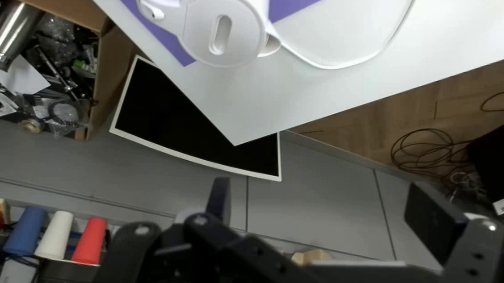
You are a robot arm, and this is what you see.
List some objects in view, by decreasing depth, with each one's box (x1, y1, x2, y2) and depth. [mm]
black monitor: [110, 56, 281, 181], 1303 mm
red cup: [72, 218, 106, 264], 1117 mm
white cup: [34, 211, 74, 259], 1083 mm
blue cup: [3, 206, 47, 256], 1065 mm

